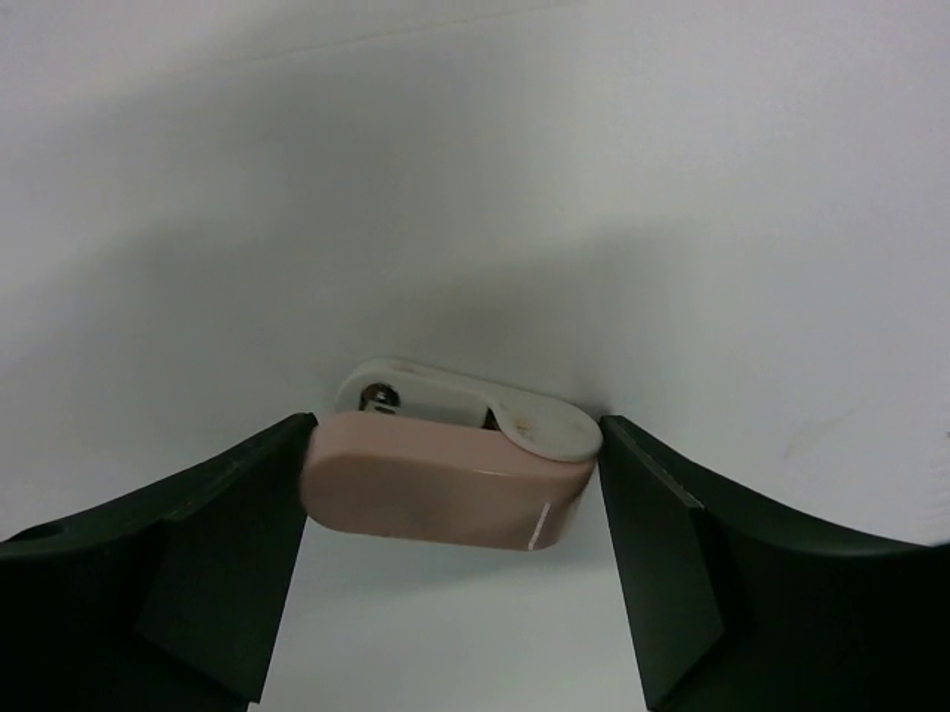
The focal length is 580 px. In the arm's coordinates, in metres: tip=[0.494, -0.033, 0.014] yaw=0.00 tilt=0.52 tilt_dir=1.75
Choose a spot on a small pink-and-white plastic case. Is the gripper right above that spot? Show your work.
Small pink-and-white plastic case: pixel (432, 497)
Spot straight below the gripper: (456, 427)
Gap right in the image ≈ -0.001 m
Gap up in the image ≈ -0.001 m
Image right, in the arm's axes = (cos(yaw), sin(yaw)) = (cos(0.00), sin(0.00)) = (1.000, 0.000)
Image up, in the arm's axes = (-sin(yaw), cos(yaw)) = (0.000, 1.000)
Move = gap right · image right + gap up · image up = -0.001 · (1.000, 0.000) + (-0.001) · (0.000, 1.000) = (-0.001, -0.001) m
Goal = tip + move = (0.494, -0.033) + (-0.001, -0.001) = (0.493, -0.034) m
Length of the move = √((-0.001)² + (-0.001)²) = 0.001 m
Lined up (within 0.02 m)? 0.001 < 0.02, so yes
